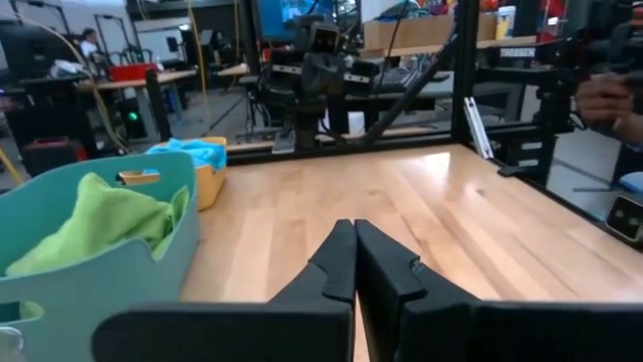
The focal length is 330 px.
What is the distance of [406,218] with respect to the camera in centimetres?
47.7

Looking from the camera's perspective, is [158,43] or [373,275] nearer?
[373,275]

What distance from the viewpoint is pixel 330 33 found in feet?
1.870

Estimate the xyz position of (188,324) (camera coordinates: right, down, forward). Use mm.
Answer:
(-15, 15, 35)

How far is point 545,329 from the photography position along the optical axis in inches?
1.36

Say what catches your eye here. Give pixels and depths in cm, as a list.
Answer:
- green towel (100, 221): 32.5 cm

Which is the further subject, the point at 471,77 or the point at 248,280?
the point at 471,77

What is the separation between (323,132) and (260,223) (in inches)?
13.35

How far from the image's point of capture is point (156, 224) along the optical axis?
382mm

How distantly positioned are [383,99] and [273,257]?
0.799m

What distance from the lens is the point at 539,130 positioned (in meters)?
0.767

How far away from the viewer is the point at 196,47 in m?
5.001

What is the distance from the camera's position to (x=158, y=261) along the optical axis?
290 mm

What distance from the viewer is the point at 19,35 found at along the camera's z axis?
11.434ft

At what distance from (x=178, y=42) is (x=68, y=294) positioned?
18.355 ft

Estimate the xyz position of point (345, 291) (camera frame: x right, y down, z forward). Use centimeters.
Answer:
(0.4, 2.1, 6.3)

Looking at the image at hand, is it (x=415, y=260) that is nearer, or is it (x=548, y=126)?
(x=415, y=260)

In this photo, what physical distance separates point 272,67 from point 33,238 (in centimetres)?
41.2
